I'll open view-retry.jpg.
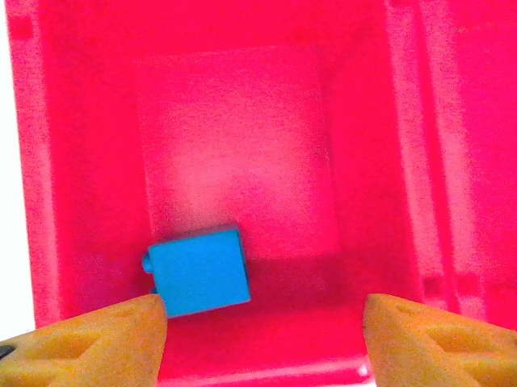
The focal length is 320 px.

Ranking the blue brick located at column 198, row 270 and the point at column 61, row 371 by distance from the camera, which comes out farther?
the blue brick located at column 198, row 270
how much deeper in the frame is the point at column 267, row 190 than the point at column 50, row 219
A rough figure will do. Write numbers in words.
eight centimetres
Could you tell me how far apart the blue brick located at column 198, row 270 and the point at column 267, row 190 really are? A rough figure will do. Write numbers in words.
six centimetres
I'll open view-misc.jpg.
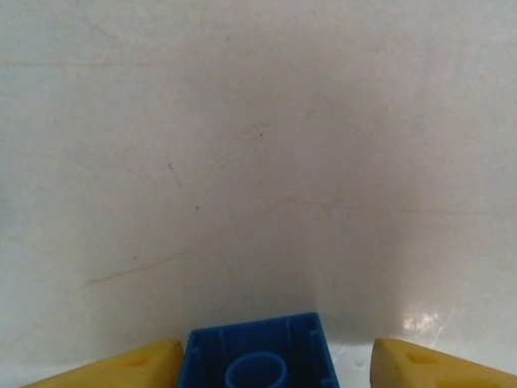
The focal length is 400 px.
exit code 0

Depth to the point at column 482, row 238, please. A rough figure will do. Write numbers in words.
nine centimetres
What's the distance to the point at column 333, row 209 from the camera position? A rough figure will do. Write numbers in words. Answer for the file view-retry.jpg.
seventeen centimetres
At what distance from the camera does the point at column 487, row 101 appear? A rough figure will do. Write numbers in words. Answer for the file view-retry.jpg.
seventeen centimetres
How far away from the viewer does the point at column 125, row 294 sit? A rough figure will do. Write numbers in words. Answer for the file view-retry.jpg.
thirteen centimetres
